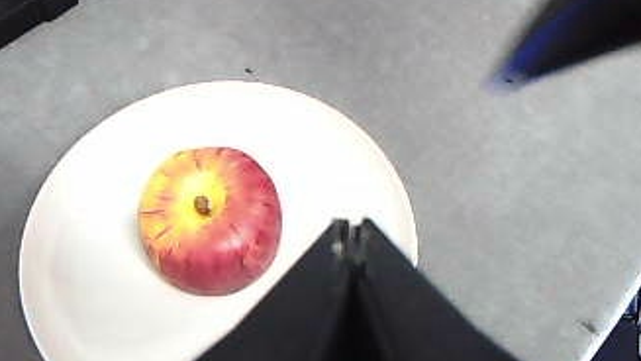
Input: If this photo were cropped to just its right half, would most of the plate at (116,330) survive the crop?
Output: no
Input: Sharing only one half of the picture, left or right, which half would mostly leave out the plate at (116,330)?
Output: right
